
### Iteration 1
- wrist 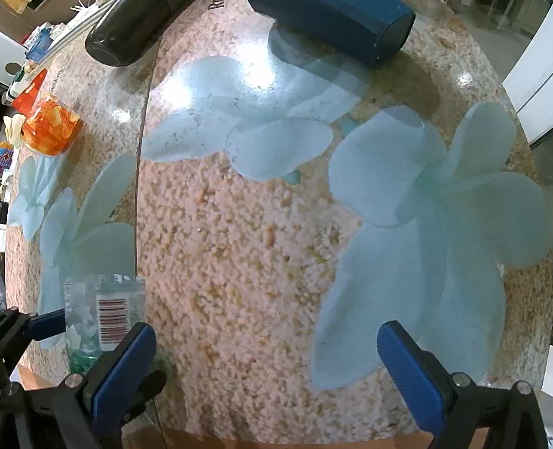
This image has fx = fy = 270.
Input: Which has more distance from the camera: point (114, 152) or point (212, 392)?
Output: Farther: point (114, 152)
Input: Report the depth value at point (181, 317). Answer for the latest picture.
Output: Roughly 16.6 centimetres.

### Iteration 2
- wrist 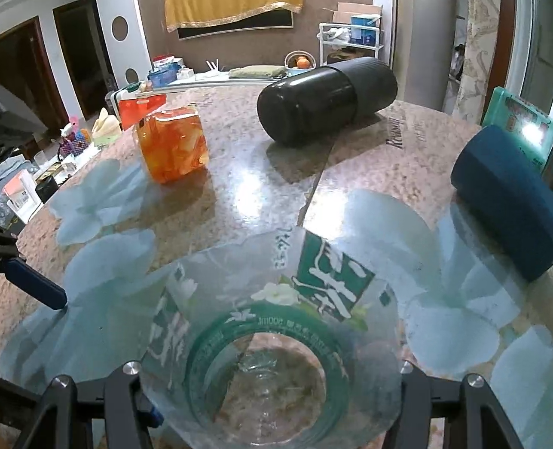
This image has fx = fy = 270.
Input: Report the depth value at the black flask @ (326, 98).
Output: About 23.3 centimetres.
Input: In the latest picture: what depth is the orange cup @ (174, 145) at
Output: 19.9 centimetres from the camera.
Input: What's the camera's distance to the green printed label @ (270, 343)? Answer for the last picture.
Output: It's roughly 12.9 centimetres from the lens.
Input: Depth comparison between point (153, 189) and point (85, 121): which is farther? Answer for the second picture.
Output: The farther one is point (85, 121).
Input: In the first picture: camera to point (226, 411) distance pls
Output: I'd estimate 14.8 centimetres.
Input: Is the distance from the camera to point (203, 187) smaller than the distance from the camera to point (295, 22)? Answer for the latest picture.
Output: yes
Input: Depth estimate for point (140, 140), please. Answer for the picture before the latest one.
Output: Around 20.1 centimetres.
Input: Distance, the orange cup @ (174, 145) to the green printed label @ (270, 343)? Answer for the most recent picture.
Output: Best guess: 16.7 centimetres.
